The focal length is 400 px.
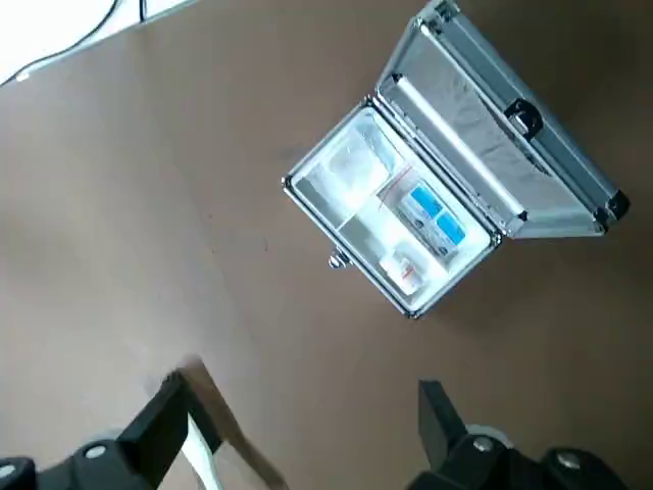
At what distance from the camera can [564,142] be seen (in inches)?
13.10

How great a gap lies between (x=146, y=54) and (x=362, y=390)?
0.63 meters

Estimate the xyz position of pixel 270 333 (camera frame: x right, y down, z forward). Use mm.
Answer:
(-92, 140, 641)

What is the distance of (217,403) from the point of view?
656 millimetres

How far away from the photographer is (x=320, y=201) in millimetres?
518

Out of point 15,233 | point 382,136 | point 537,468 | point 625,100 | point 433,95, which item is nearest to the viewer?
point 537,468

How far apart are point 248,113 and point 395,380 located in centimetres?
48.3

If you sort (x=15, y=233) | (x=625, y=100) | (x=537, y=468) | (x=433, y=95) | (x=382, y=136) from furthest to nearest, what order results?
(x=15, y=233) → (x=625, y=100) → (x=382, y=136) → (x=433, y=95) → (x=537, y=468)

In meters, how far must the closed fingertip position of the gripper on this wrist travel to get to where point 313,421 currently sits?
0.55

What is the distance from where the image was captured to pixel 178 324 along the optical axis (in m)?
0.64

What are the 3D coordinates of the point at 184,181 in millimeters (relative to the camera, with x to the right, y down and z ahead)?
(-224, -102, 616)

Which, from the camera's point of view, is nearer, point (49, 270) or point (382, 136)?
point (382, 136)

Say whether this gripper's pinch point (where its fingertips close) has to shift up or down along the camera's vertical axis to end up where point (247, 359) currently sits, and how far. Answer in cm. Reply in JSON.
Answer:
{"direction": "down", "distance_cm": 13.1}

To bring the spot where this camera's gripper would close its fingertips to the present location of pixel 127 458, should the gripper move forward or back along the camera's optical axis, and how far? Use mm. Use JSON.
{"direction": "back", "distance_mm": 51}

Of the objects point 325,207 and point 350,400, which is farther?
point 350,400

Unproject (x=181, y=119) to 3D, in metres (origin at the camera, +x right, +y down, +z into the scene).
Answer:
(-0.225, -0.195, 0.605)

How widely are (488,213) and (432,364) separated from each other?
0.916 ft

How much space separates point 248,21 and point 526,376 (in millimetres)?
707

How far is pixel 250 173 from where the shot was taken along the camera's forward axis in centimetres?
61.2

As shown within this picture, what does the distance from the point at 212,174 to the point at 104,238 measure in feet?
0.67

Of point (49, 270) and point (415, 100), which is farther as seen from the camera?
point (49, 270)

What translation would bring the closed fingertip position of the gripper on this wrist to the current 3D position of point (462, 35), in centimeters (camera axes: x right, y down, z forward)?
(12.0, -22.9, 16.8)

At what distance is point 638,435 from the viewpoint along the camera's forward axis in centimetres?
64.9

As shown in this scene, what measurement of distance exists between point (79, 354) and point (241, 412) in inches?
11.28

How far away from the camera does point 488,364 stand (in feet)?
2.10

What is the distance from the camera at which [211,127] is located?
605mm

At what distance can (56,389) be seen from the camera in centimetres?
65.9
